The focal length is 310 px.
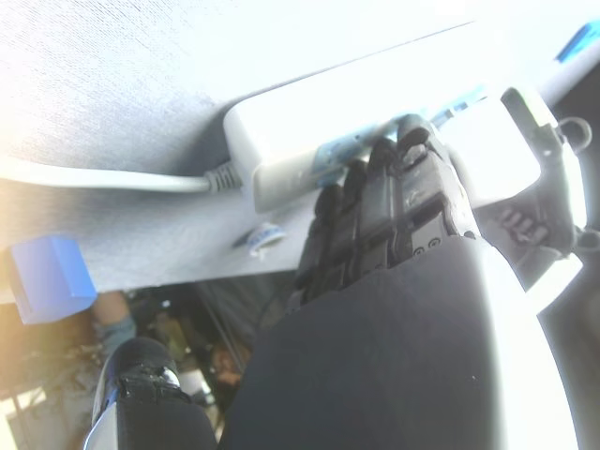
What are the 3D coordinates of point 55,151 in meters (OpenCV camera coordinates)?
(-0.090, -0.030, 0.103)

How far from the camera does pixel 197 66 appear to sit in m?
0.10

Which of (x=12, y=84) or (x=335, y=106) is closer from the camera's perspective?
(x=12, y=84)

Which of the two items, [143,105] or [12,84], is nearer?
[12,84]

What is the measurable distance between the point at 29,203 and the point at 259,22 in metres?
0.11

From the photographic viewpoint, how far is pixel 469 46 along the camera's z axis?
158 millimetres

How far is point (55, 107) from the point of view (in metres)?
0.09

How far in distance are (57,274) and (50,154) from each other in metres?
0.06

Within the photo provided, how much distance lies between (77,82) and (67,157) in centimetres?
3.2

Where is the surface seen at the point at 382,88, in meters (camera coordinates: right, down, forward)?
(0.028, -0.069, 0.142)

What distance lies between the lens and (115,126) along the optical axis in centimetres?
10.8

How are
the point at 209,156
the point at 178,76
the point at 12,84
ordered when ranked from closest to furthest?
the point at 12,84 < the point at 178,76 < the point at 209,156

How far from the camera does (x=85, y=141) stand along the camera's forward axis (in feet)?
0.35

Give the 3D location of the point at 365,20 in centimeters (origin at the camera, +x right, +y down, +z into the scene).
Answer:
(1.8, -9.1, 12.7)

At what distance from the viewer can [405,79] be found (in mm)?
146

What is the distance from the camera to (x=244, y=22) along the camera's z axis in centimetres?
10.0

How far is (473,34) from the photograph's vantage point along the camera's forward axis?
161mm

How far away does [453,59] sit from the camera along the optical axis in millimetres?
154

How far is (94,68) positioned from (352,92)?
0.313 ft

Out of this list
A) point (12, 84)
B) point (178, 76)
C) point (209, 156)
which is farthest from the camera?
point (209, 156)

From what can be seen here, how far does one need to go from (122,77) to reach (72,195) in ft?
0.20

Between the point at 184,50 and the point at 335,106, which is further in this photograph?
the point at 335,106
